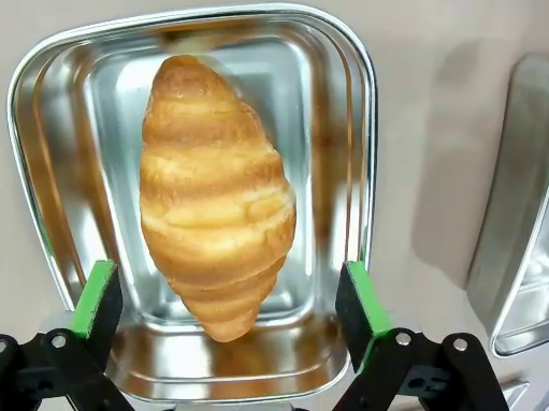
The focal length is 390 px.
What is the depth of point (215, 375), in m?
0.188
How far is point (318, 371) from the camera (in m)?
0.177
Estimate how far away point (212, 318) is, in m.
0.173
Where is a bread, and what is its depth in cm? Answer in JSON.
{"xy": [217, 196], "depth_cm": 14.7}
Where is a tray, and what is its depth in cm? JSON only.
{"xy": [290, 57], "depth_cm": 16.5}
